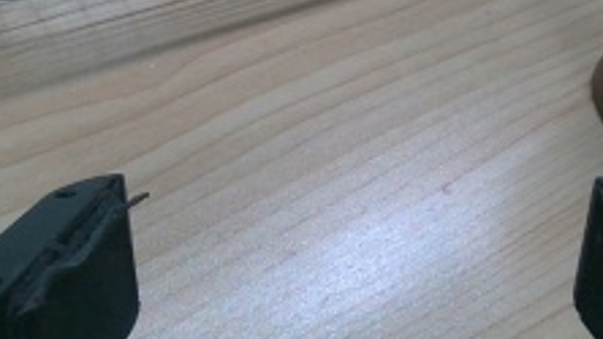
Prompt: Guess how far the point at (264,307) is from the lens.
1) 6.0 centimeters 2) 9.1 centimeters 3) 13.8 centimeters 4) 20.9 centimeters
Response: 3)

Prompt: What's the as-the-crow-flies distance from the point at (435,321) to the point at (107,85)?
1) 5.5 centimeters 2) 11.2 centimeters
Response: 2)

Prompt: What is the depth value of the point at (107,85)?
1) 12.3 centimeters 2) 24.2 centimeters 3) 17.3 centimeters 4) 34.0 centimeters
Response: 3)

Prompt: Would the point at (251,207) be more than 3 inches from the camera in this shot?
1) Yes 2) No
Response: 1)

